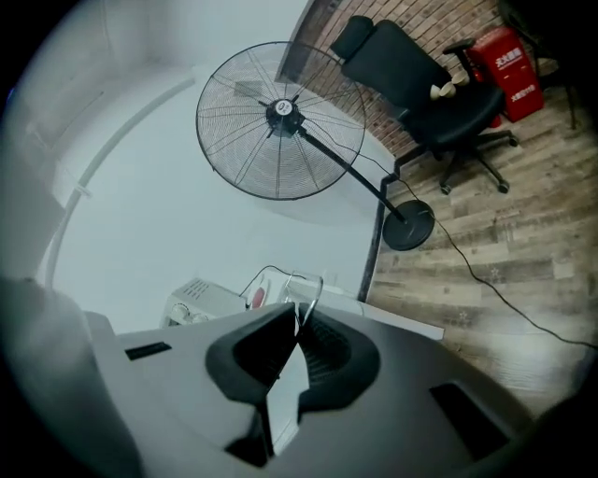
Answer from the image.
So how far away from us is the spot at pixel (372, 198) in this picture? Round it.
approximately 112 centimeters
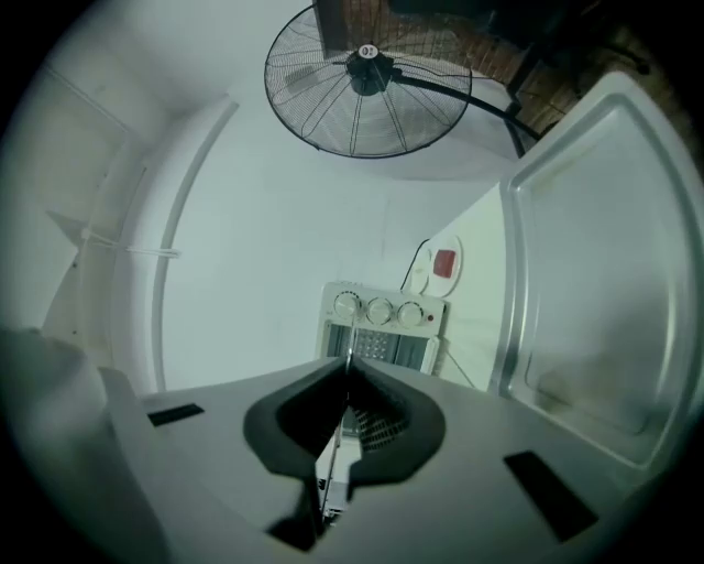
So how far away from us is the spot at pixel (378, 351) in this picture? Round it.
approximately 54 centimeters
